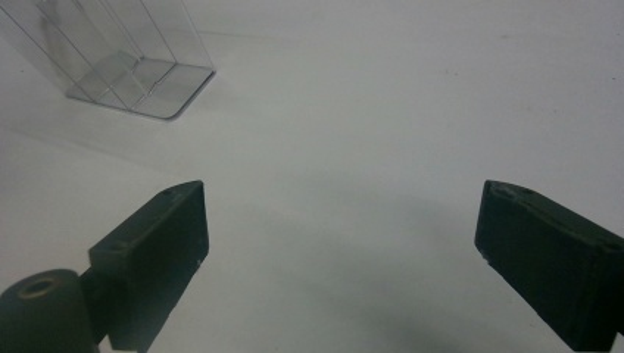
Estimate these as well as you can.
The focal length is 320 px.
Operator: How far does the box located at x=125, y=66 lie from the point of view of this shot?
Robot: 0.249 meters.
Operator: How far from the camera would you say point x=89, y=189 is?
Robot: 0.204 meters.
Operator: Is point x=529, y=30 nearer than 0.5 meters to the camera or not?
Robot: Yes.
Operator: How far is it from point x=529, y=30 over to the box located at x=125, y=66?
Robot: 0.294 meters.
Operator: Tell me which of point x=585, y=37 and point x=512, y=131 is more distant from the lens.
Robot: Point x=585, y=37.
